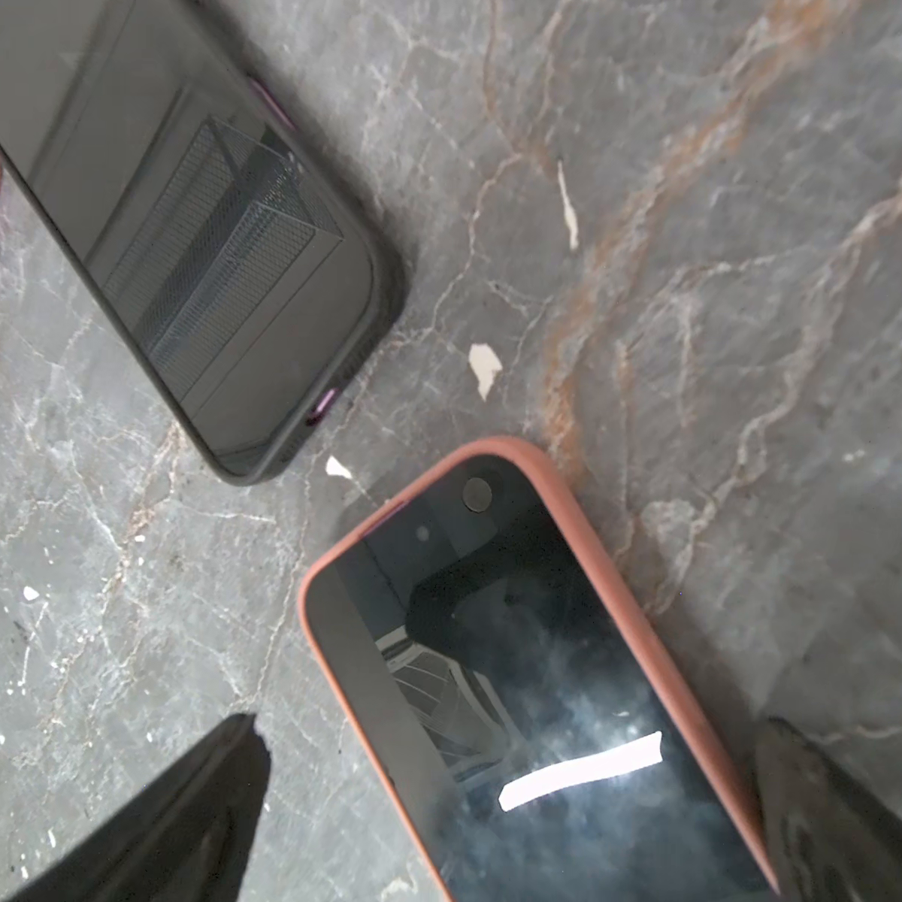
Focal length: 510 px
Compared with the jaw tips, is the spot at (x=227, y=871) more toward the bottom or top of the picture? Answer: bottom
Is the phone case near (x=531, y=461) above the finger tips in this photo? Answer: yes
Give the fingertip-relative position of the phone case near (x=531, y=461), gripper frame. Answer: right by 0.003 metres / up by 0.042 metres / forward by 0.026 metres
